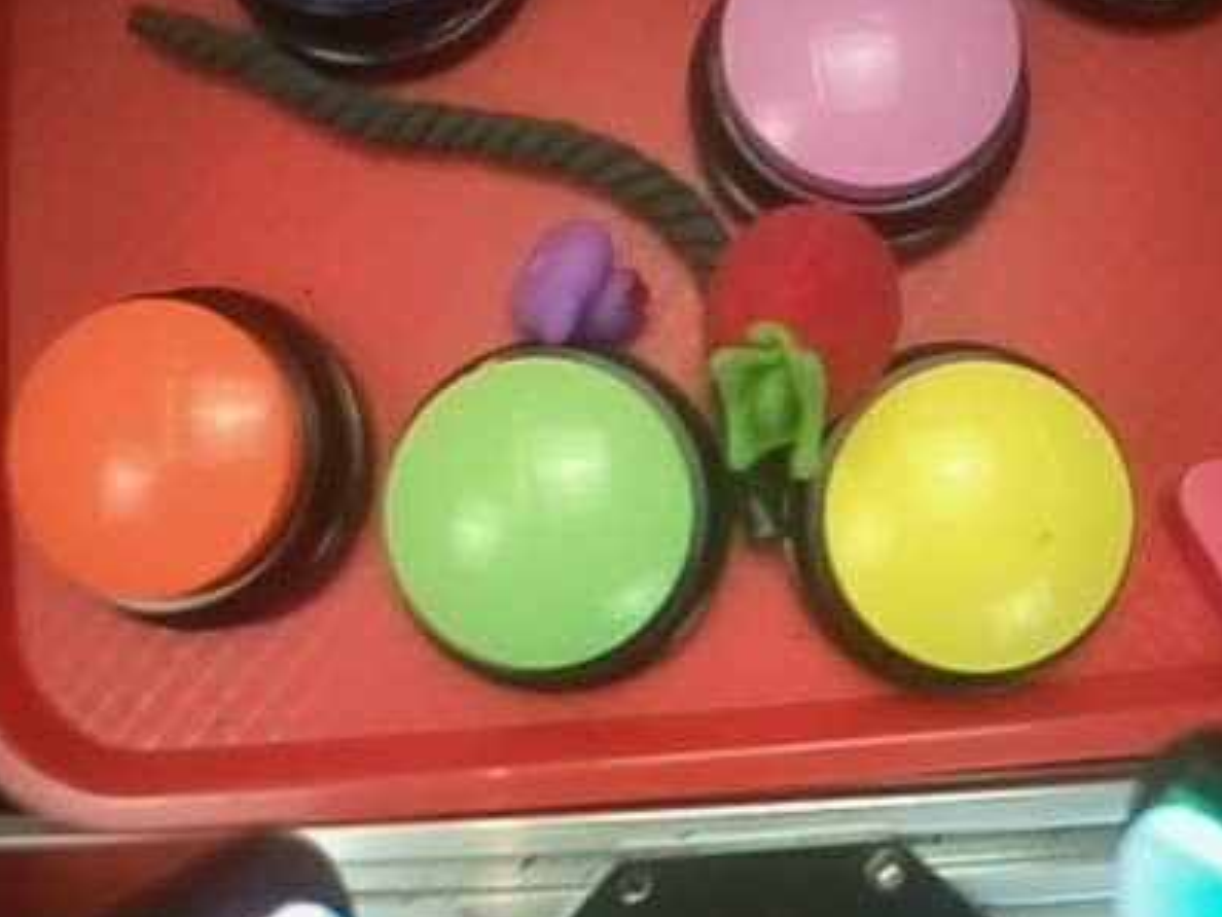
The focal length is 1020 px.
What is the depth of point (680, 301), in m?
0.26
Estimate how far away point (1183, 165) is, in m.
0.27
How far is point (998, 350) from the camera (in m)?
0.24
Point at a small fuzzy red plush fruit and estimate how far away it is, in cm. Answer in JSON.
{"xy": [803, 267], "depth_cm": 21.5}
